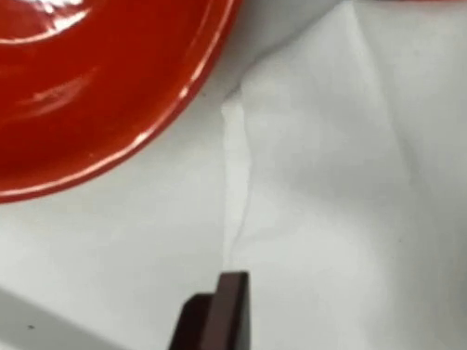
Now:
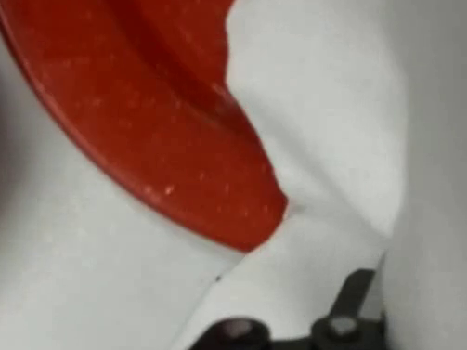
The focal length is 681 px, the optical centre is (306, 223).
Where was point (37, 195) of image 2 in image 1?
[269, 19]
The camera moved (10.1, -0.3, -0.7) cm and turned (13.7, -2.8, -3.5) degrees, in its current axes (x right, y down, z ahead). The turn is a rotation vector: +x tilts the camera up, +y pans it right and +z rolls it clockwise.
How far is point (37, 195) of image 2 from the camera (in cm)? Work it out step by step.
Same point in image 1: (269, 19)
Lens distortion: small
With the camera's turn undone = (269, 19) rotated by (-13.7, 2.8, 3.5) degrees = (310, 187)
Shift in x = 310 - 37 = 273 px
Pixels from centre = 310 - 306 = 4 px
Depth = (focal length × move right - pixels from centre × move ahead) / shift = (681 × 10.1 - 4 × (-0.7)) / 273 = (6878.1 - (-2.8)) / 273 = 6880.9 / 273 = 25.2 cm
